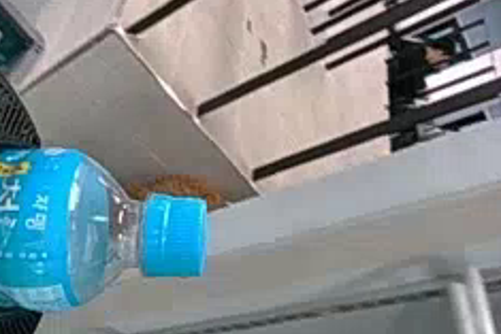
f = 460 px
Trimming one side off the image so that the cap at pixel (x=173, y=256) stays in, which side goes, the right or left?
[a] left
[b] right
b

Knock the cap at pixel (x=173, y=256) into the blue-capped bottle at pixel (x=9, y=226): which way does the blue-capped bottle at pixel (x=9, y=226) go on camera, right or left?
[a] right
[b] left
b

